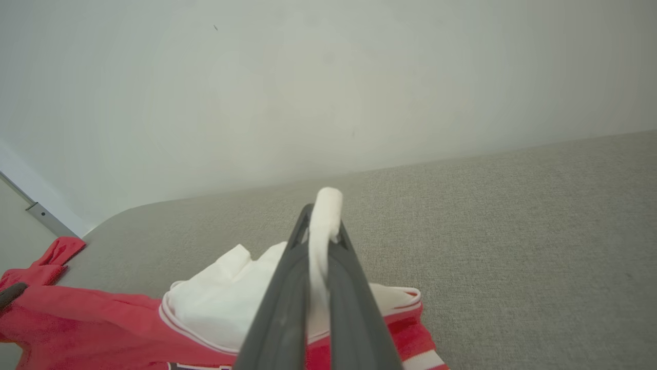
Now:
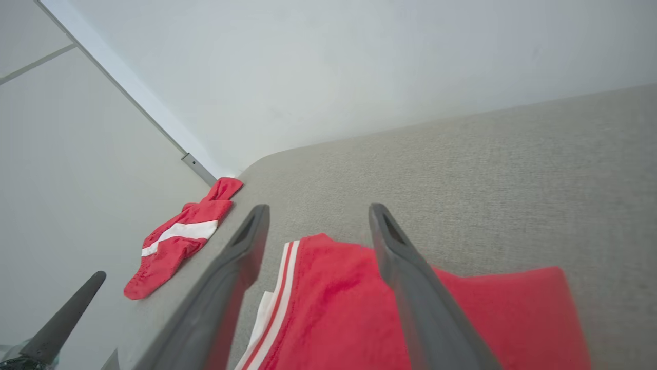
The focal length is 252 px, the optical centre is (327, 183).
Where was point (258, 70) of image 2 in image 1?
[122, 119]
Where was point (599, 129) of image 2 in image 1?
[360, 200]
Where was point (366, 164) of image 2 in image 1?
[204, 224]
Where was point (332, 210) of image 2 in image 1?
[159, 275]
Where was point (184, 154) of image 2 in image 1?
[30, 204]
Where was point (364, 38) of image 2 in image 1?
[224, 104]
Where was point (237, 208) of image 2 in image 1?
[70, 273]
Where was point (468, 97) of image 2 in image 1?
[314, 160]
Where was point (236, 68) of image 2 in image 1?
[97, 115]
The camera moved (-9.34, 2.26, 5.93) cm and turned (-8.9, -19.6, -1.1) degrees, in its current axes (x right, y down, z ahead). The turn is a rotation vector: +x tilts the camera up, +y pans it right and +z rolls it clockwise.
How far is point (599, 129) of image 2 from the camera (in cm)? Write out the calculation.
Match in image 1: (360, 200)
Lens distortion: too large to triangulate
Depth ≈ 19.7 cm
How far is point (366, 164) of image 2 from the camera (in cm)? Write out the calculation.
Match in image 1: (204, 224)
Lens distortion: small
Corrected for the turn = (204, 224) rotated by (8.9, 19.6, 1.1) degrees = (299, 181)
Shift in x = 299 − 366 = -67 px
Pixels from centre = 299 − 327 = -28 px
Depth = (focal length × move right − pixels from centre × move ahead) ÷ shift = (252 × (-9.34) − (-28) × 5.93) ÷ (-67) = (-2353.68 − (-166.04)) ÷ (-67) = -2187.64 ÷ (-67) = 32.7 cm
